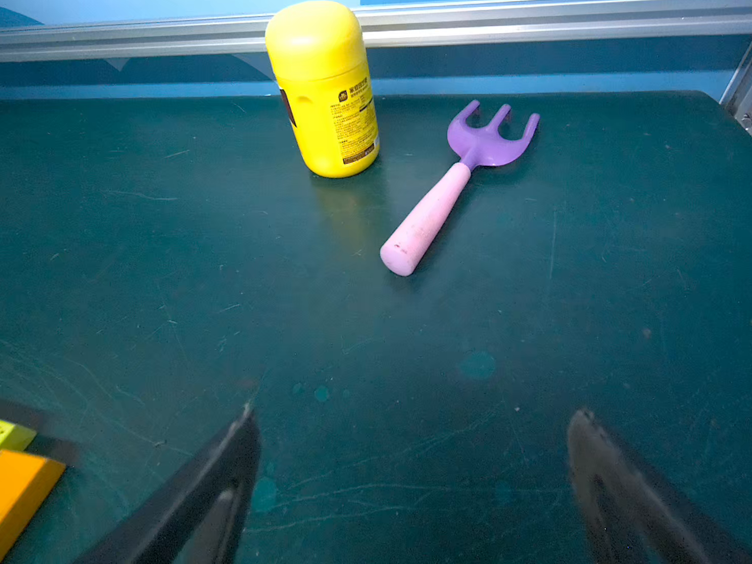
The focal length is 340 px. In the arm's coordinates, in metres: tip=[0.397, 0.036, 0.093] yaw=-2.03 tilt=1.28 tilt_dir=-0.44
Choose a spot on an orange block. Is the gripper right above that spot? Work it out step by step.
Orange block: pixel (3, 486)
Going straight down, the gripper lands at: (419, 514)
Gap right in the image ≈ -0.190 m
Gap up in the image ≈ 0.008 m
Image right, in the arm's axes = (cos(yaw), sin(yaw)) = (cos(-2.03), sin(-2.03)) = (-0.443, -0.896)
Image up, in the arm's axes = (-sin(yaw), cos(yaw)) = (0.896, -0.443)
Move = gap right · image right + gap up · image up = -0.190 · (-0.443, -0.896) + 0.008 · (0.896, -0.443) = (0.091, 0.167) m
New position = tip + move = (0.397, 0.036) + (0.091, 0.167) = (0.488, 0.203) m
Distance to move = √(0.091² + 0.167²) = 0.190 m
Lined up (within 0.02 m)? 0.190 ≥ 0.02, so no
